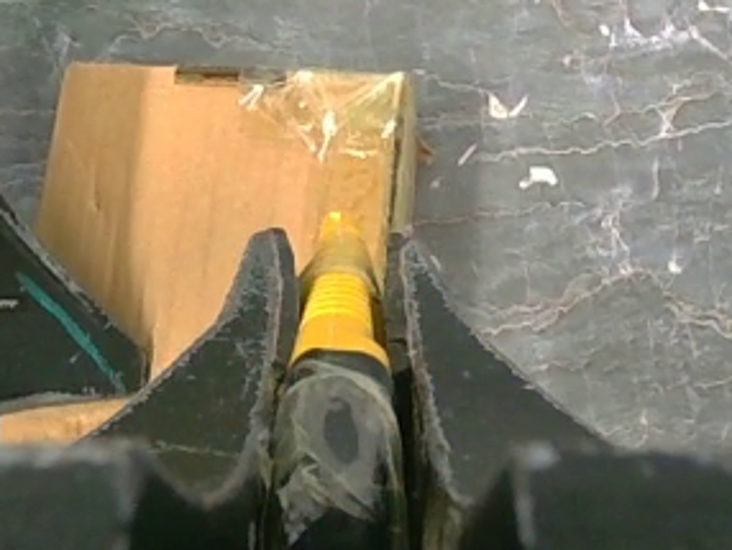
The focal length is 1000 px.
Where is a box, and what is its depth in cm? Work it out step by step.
Position in the image: (175, 162)
Edge pixels: (39, 216), (402, 228)
Size in pixels = sqrt((402 - 39)**2 + (228 - 216)**2) = 363 px
Actual size ~ 9.3 cm
Depth = focal length * actual size / size in pixels = 1000 * 9.3 / 363 = 25.6 cm
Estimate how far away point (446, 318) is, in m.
0.11
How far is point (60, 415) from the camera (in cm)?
24.0
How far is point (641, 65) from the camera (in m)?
0.31
